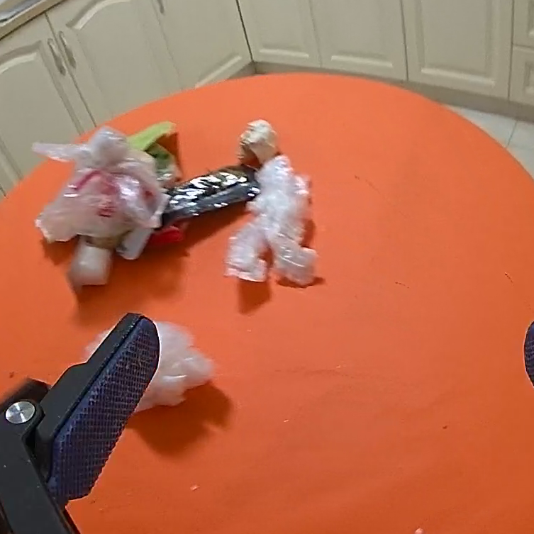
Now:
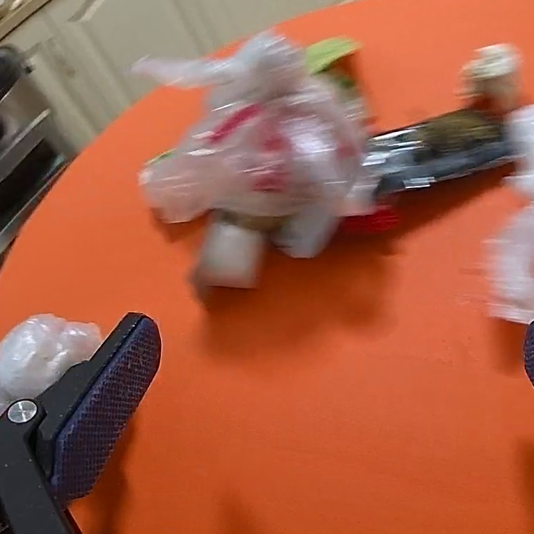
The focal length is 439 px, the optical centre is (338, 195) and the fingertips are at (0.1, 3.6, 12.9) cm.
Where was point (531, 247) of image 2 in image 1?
[256, 240]
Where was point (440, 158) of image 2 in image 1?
[211, 196]
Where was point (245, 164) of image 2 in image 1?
[94, 201]
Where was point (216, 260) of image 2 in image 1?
[83, 268]
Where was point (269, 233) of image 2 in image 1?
[113, 249]
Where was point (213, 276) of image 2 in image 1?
[82, 278]
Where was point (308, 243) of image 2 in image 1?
[133, 250]
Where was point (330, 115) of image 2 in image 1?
[142, 174]
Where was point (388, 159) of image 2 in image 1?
[182, 198]
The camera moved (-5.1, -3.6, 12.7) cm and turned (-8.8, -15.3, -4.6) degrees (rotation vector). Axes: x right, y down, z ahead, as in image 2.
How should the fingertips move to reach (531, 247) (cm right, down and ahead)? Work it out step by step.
Match in image 1: (256, 240)
Lens distortion: too large to triangulate
Depth: about 15.4 cm
Right of the camera: about 7.3 cm
Down from the camera: about 2.0 cm
Offset = (right, down, depth) - fingertips = (7.3, 2.0, 15.4) - (0.1, 3.6, 12.9) = (7.2, -1.6, 2.5) cm
Between the fingers? no
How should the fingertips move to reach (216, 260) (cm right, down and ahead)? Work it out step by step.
Match in image 1: (83, 268)
Lens distortion: too large to triangulate
Depth: about 18.6 cm
Right of the camera: about -5.3 cm
Down from the camera: about 2.9 cm
Offset = (right, down, depth) - fingertips = (-5.3, 2.9, 18.6) - (0.1, 3.6, 12.9) = (-5.4, -0.7, 5.7) cm
Between the fingers? no
